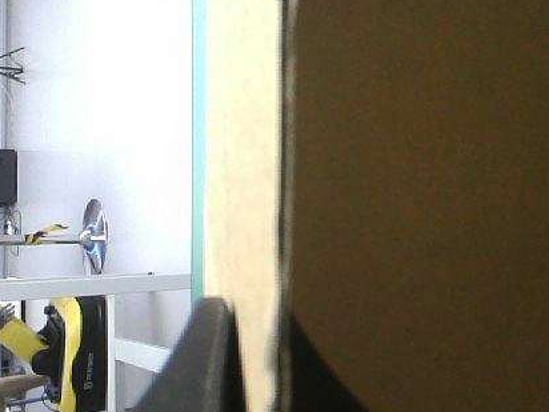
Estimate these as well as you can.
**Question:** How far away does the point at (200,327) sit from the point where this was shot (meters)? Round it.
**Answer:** 0.10 m.

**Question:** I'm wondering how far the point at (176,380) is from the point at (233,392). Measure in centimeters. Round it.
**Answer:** 1 cm.

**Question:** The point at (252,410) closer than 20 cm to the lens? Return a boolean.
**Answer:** True

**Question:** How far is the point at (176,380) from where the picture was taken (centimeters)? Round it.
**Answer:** 9 cm.

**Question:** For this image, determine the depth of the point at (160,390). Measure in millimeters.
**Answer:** 86 mm.

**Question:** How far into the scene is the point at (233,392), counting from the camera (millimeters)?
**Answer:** 95 mm.

